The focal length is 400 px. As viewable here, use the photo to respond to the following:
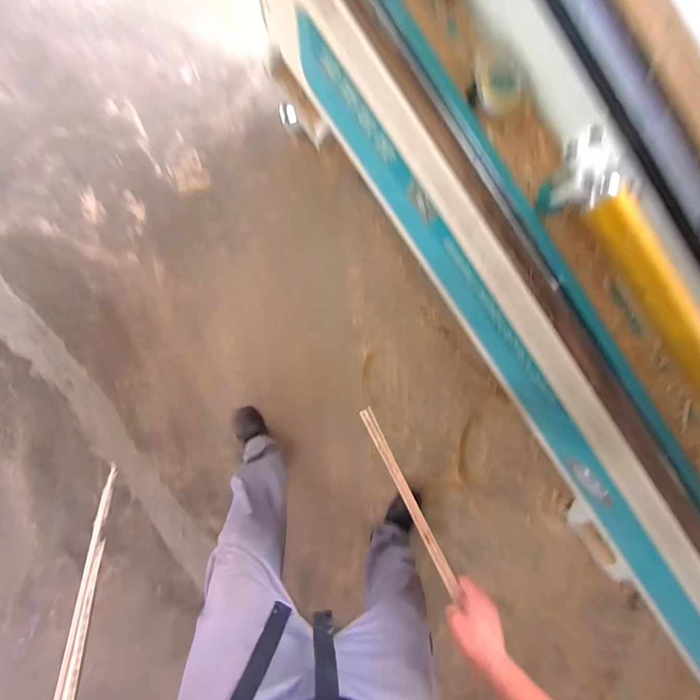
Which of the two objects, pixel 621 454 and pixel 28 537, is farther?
pixel 28 537

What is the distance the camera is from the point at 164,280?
115.0 cm

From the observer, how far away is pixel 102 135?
110.7 cm

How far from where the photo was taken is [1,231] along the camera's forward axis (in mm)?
1118

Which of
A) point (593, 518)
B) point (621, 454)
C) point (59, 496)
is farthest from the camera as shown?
point (59, 496)

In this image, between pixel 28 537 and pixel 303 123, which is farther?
pixel 28 537

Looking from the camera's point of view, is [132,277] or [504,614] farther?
[504,614]

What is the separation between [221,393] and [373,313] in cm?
51.6

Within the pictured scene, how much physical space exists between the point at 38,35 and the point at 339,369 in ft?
4.102

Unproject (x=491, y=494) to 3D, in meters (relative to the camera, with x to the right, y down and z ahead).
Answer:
(0.443, 0.449, 1.235)

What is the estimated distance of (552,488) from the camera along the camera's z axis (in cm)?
121.5

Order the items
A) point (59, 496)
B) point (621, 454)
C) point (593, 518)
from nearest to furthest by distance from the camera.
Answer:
point (621, 454) → point (593, 518) → point (59, 496)

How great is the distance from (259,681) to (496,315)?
2.352ft

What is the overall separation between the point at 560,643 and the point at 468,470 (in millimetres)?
652

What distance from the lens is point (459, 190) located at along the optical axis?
61.9 cm

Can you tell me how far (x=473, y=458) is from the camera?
122.1 cm

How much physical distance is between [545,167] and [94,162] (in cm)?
118.1

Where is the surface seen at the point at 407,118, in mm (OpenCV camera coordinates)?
(90, -366, 626)

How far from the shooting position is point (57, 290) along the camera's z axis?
44.04 inches

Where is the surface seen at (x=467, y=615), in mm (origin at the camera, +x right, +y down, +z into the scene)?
(169, 383, 570)

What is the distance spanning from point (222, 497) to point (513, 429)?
91.2 centimetres

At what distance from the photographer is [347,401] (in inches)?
47.98

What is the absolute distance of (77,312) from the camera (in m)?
1.122
